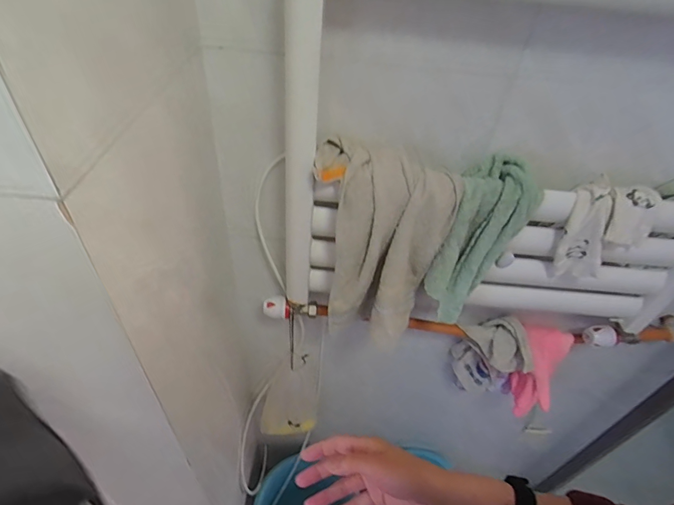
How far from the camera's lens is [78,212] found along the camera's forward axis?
0.289 meters

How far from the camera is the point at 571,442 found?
3.883 ft

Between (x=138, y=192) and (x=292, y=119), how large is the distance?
0.666ft

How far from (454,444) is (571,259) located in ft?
2.792

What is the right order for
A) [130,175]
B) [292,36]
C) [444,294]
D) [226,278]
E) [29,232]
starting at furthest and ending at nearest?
[226,278] > [444,294] > [292,36] > [130,175] > [29,232]

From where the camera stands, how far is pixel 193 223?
0.532 m

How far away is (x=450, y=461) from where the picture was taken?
1274mm

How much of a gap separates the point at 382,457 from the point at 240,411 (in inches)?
27.33

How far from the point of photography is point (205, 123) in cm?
55.2

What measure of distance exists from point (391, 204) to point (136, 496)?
81.0 centimetres

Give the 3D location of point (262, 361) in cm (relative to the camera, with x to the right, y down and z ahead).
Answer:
(-16.9, 24.7, 92.9)

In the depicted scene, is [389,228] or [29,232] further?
[389,228]

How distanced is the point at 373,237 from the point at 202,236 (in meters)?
0.240

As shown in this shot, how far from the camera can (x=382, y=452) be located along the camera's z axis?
1.431 ft

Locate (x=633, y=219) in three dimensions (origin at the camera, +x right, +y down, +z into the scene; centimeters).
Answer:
(42.6, -4.8, 59.0)

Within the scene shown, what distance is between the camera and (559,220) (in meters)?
0.595

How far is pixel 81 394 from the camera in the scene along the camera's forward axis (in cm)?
46.0

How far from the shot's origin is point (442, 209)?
541mm

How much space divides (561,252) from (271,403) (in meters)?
0.722

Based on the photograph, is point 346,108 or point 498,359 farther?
point 498,359

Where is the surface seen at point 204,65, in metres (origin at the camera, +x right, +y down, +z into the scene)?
(-0.164, -0.232, 0.507)

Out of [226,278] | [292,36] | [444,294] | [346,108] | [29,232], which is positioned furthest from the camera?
[226,278]

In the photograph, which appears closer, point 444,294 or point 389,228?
point 389,228
